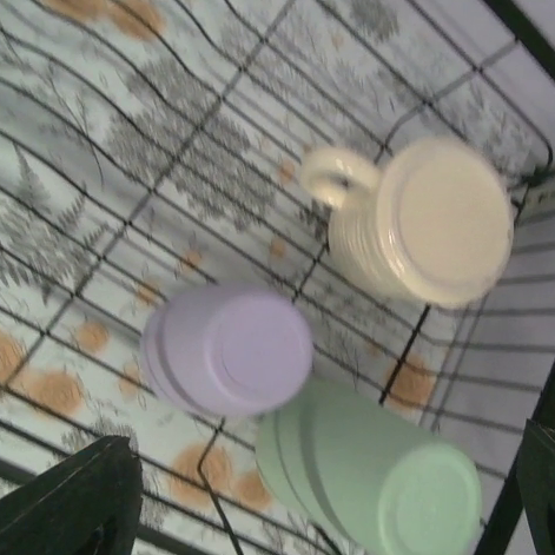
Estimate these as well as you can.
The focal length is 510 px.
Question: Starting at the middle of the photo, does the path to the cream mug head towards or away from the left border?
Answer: away from

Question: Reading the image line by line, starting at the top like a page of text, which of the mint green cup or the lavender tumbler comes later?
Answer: the mint green cup

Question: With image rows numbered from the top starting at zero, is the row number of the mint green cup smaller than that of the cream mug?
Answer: no

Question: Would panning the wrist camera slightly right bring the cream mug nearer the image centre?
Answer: yes

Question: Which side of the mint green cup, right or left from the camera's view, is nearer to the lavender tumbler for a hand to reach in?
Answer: left

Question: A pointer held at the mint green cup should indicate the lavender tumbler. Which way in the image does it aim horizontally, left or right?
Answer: left

